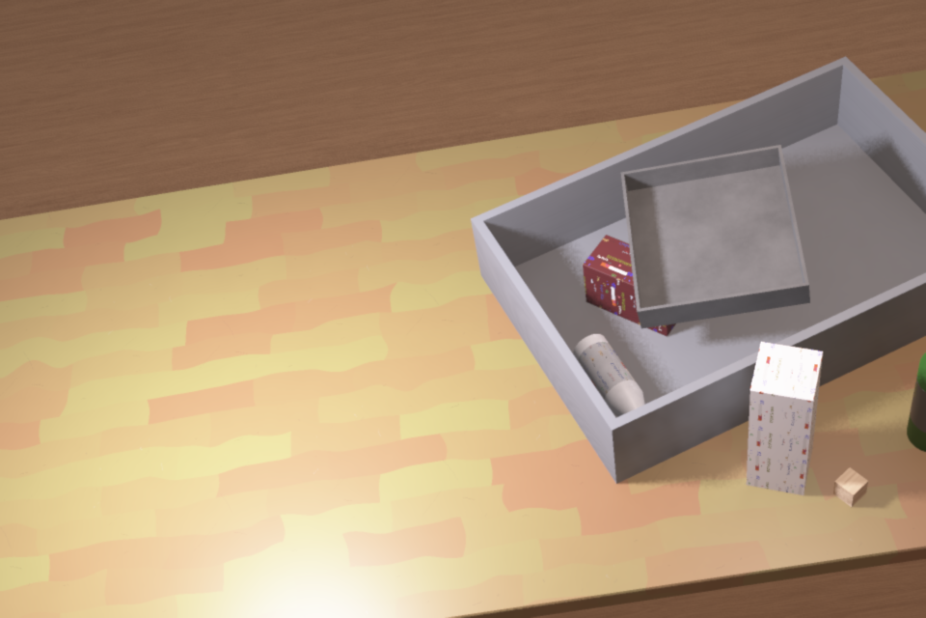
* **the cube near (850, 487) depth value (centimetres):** 171
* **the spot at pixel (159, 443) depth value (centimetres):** 192
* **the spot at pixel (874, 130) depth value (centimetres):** 203
